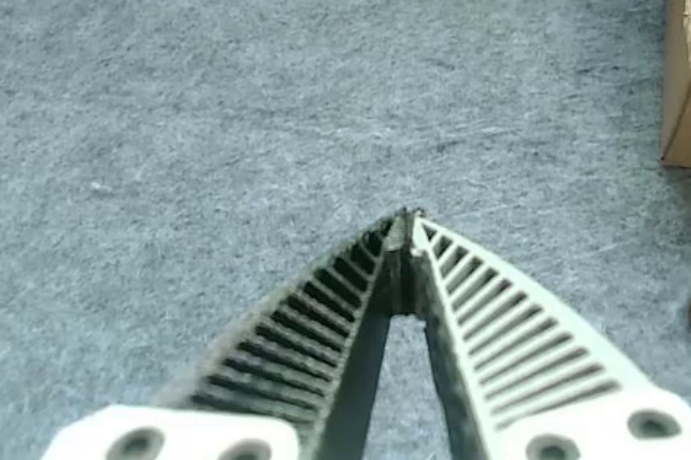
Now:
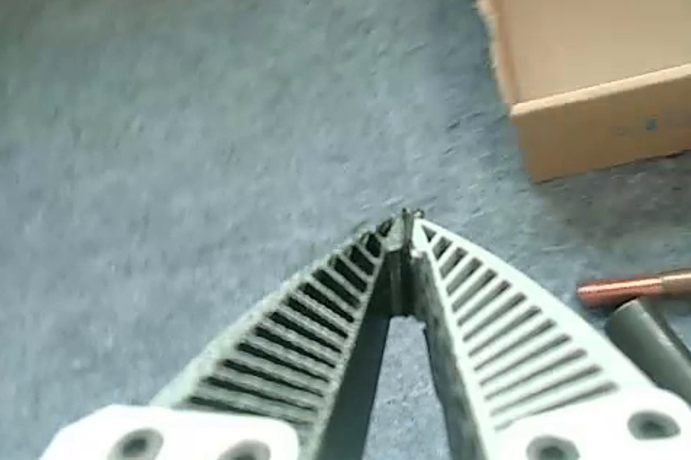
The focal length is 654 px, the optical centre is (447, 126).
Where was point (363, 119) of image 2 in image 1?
[480, 32]
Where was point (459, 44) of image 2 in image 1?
out of view
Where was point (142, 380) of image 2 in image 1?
[160, 233]
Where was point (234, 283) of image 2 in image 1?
[289, 162]
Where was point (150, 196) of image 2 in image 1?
[220, 39]
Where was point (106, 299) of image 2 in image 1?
[143, 133]
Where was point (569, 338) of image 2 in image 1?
on the gripper
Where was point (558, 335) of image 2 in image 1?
on the gripper
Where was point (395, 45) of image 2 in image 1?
out of view
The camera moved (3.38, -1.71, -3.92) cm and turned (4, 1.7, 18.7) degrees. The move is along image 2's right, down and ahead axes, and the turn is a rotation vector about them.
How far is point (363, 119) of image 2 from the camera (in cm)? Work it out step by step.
Match in image 1: (480, 32)
Lens distortion: small
With the camera's turn undone = (480, 32) rotated by (-4, -1.7, -18.7) degrees = (436, 75)
Disparity in x = 436 − 363 = 73 px
Pixels from centre = 436 − 447 = -11 px
Depth = (focal length × move right − pixels from centre × move ahead) / disparity = (654 × 3.38 − (-11) × (-3.92)) / 73 = (2210.52 − 43.12) / 73 = 2167.4 / 73 = 29.7 cm
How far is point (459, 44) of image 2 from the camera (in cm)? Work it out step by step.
Match in image 1: out of view, so can't triangulate
Depth by eye ≈ 30.4 cm
